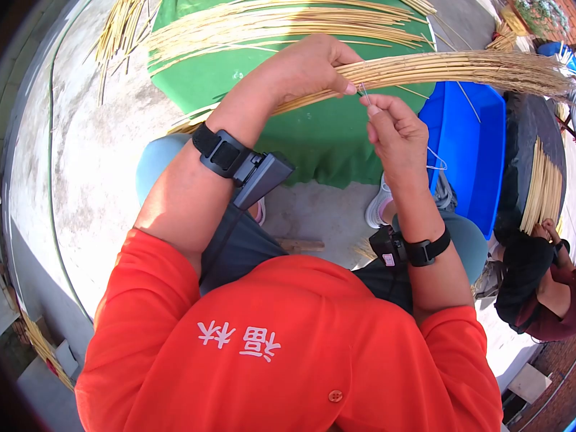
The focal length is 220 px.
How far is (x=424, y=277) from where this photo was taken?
24.3 centimetres

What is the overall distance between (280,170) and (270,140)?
296mm

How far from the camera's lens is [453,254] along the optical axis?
22.5cm

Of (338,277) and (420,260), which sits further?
(338,277)

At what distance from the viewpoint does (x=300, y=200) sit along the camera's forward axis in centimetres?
70.6

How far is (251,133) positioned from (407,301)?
13.38 inches

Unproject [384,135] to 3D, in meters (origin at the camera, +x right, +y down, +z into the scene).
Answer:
(0.098, -0.084, 0.203)

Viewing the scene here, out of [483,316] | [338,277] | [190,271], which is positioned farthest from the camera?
[483,316]

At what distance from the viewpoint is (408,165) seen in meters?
0.198

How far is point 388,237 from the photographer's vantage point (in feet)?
0.873

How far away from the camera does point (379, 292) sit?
353 mm

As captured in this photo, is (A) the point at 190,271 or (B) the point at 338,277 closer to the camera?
(A) the point at 190,271

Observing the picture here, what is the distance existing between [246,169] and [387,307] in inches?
8.56

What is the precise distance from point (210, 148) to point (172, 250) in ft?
0.358

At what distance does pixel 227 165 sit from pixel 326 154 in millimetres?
395

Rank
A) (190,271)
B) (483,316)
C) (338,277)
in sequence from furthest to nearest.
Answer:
(483,316) → (338,277) → (190,271)

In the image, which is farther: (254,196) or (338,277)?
(338,277)

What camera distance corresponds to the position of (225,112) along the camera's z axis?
174 mm

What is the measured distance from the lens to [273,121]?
45.8 centimetres

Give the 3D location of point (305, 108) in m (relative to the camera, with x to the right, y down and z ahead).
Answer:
(0.034, -0.238, 0.451)

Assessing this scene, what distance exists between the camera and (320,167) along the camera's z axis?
2.059ft

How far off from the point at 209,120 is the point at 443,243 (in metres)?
0.299

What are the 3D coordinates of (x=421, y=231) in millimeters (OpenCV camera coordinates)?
(155, 19, 225)
